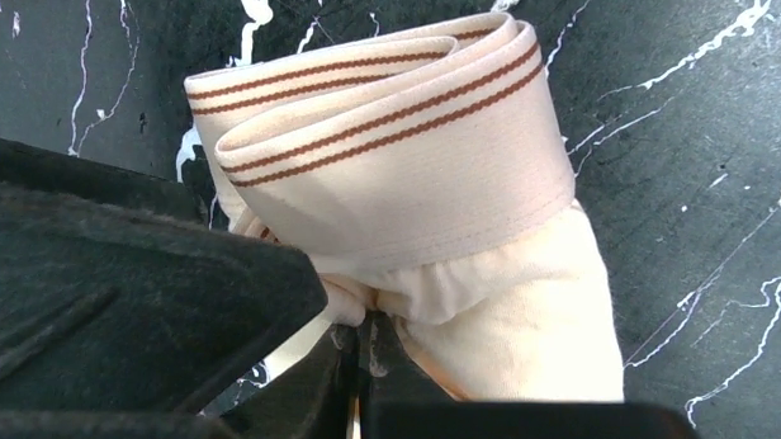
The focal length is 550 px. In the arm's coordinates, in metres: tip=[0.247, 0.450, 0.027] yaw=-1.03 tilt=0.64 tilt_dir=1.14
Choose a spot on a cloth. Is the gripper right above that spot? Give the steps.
Cloth: at (388, 159)
Where the gripper would land: (370, 312)
Gap right in the image ≈ 0.021 m
Gap up in the image ≈ 0.050 m
Image right, in the arm's axes = (cos(yaw), sin(yaw)) = (cos(-1.03), sin(-1.03)) = (0.515, -0.857)
Image up, in the arm's axes = (-sin(yaw), cos(yaw)) = (0.857, 0.515)
Move = gap right * image right + gap up * image up = 0.021 * (0.515, -0.857) + 0.050 * (0.857, 0.515) = (0.054, 0.008) m
Goal = tip + move = (0.247, 0.450) + (0.054, 0.008) = (0.301, 0.458) m
Distance to move = sqrt(0.054^2 + 0.008^2) = 0.055 m
Lined up (within 0.02 m)? 0.055 >= 0.02, so no
